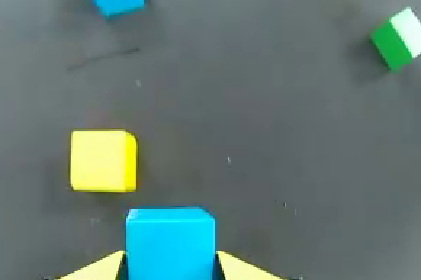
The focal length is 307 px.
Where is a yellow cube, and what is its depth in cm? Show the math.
Location: (105, 160)
Endpoints: (103, 129), (103, 192)
Size in pixels = 192 - 129 = 63 px
Actual size ≈ 3.3 cm
Distance = focal length · actual size / size in pixels = 307 · 3.3 / 63 = 16.1 cm
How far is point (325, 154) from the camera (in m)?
0.178
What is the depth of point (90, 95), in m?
0.194
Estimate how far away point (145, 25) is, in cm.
19.6
